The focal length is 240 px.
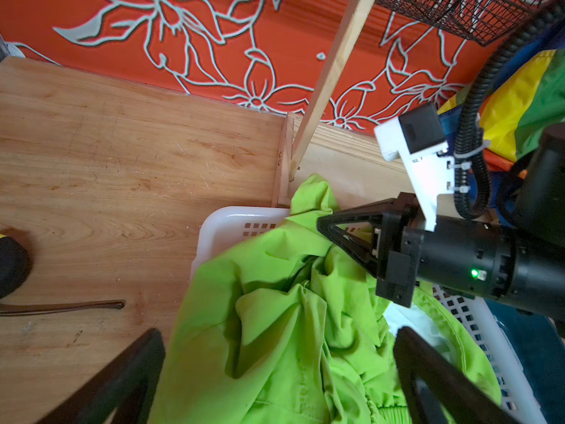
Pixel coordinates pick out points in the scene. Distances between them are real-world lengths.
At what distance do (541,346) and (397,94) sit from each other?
523 millimetres

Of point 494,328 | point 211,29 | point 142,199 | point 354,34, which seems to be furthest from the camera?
point 211,29

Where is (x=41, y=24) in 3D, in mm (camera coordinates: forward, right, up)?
(409, -436, 316)

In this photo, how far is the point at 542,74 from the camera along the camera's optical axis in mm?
384

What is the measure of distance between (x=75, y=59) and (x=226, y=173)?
0.385 metres

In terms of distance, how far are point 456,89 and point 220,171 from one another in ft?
1.995

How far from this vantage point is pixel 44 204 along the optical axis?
31.0cm

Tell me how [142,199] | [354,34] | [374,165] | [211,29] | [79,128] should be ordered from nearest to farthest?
[354,34] < [142,199] < [79,128] < [211,29] < [374,165]

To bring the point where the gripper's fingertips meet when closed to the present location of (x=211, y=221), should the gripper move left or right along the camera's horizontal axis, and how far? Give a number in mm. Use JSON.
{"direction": "left", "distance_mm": 75}

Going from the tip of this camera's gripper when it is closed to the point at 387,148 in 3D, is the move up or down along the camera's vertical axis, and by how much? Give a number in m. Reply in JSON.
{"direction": "up", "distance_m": 0.087}

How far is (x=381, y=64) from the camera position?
1.733 feet

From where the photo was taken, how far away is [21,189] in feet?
1.015

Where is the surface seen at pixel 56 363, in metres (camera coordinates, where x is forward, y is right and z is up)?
(0.237, -0.227, -0.143)

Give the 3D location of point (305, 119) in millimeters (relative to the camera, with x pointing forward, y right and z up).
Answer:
(374, 36, 138)

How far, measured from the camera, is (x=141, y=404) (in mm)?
83

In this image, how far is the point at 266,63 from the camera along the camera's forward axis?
19.85 inches

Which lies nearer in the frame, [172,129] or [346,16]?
[346,16]

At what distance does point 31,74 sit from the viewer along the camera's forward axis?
41.2 centimetres

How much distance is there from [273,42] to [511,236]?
489mm

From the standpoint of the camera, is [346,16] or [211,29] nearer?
[346,16]

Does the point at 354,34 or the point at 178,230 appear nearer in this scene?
the point at 354,34

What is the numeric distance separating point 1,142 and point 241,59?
416mm

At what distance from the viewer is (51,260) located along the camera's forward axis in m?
0.280

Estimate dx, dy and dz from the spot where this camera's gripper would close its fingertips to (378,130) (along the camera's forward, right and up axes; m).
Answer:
(0.062, 0.066, 0.099)

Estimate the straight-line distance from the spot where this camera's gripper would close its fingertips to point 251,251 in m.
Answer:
0.133

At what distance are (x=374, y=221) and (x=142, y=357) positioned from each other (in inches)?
6.92

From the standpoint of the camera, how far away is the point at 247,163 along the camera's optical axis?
0.458m
